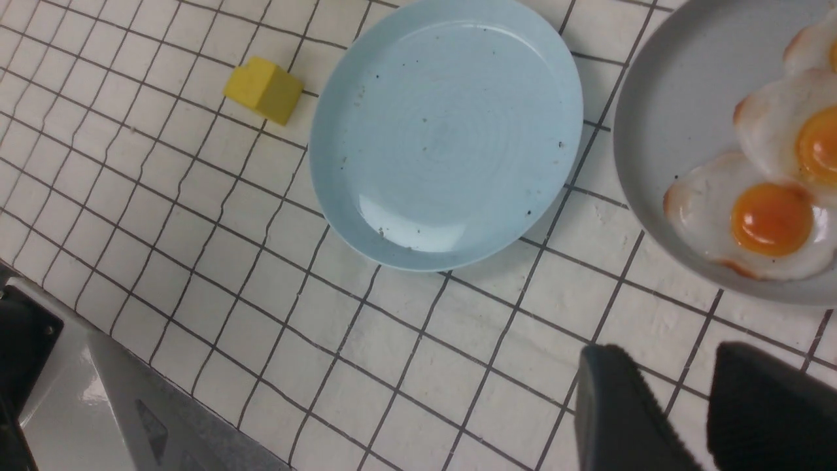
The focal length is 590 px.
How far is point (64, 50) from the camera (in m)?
0.571
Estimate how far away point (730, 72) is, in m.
0.331
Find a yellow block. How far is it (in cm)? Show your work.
Position in the image: (263, 87)
Opposite edges: (252, 110), (276, 65)
Size in pixels = √((276 - 252)² + (110 - 65)²) = 51 px
Physical size ≈ 3.6 cm
Distance from the camera = focal length · physical size / size in pixels = 590 · 3.6 / 51 = 41.6 cm
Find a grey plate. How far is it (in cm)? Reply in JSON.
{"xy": [710, 56], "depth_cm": 33.7}
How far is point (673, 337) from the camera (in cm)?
31.6
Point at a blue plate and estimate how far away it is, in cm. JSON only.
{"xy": [446, 131], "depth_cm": 39.3}
